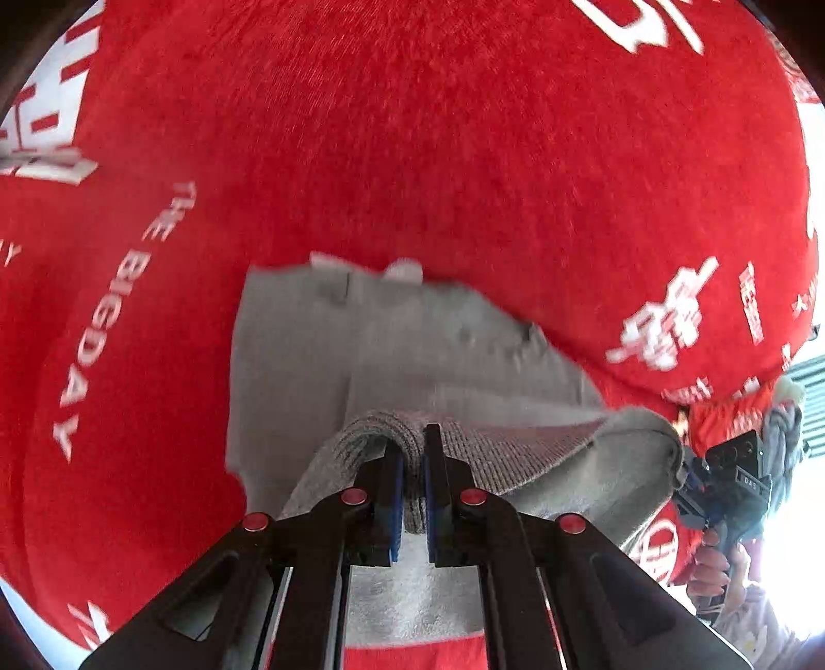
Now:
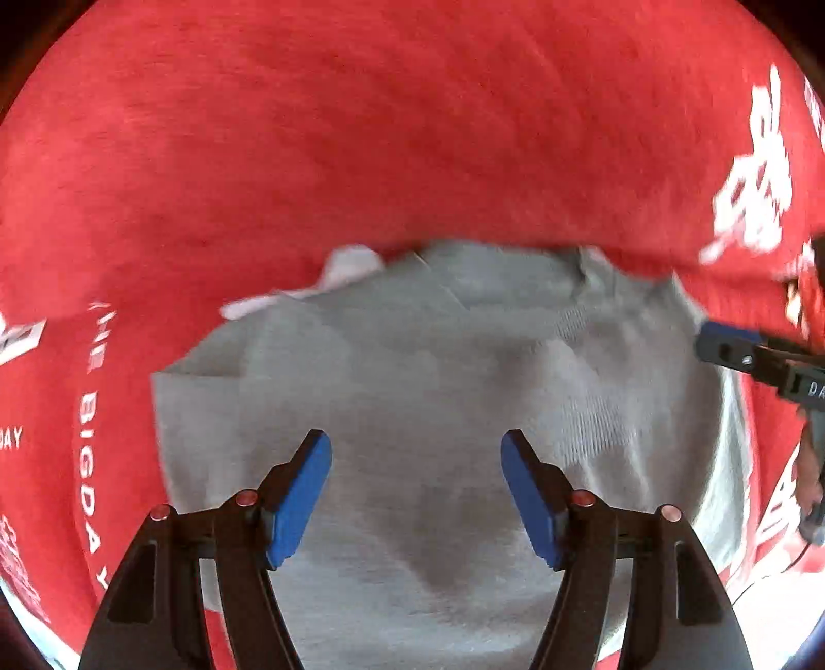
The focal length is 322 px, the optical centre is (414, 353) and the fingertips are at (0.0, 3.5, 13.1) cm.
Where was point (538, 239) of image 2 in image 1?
[514, 307]
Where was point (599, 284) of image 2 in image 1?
[538, 348]
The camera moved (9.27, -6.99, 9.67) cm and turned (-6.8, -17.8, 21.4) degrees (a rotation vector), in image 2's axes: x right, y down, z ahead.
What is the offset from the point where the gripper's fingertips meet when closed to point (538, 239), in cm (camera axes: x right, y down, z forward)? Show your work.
In image 1: (514, 307)
Lens distortion: too large to triangulate
Depth ≈ 19.8 cm
Right of the camera ≈ 8.5 cm
Down from the camera ≈ -7.8 cm
Offset = (right, down, depth) − fingertips = (8.5, -7.8, 19.8) − (0.0, 3.5, 13.1) = (8.5, -11.3, 6.7) cm
Between the fingers? no
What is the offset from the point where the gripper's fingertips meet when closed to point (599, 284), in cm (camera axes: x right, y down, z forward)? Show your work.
In image 1: (538, 348)
Lens distortion: large, but it mostly cancels out here
Corrected for the turn = (538, 348) rotated by (6.8, 17.8, -21.4) degrees = (653, 229)
Shift in y = 229 − 284 = -55 px
Pixels from centre = 229 − 353 = -124 px
Depth = (focal length × move down − pixels from centre × move ahead) ÷ shift = (322 × (-6.99) − (-124) × 9.67) ÷ (-55) = (-2250.78 − (-1199.08)) ÷ (-55) = -1051.7 ÷ (-55) = 19.1 cm
Right of the camera ≈ 12.7 cm
Down from the camera ≈ -4.7 cm
Offset = (right, down, depth) − fingertips = (12.7, -4.7, 19.1) − (0.0, 3.5, 13.1) = (12.7, -8.2, 6.0) cm
Between the fingers? no
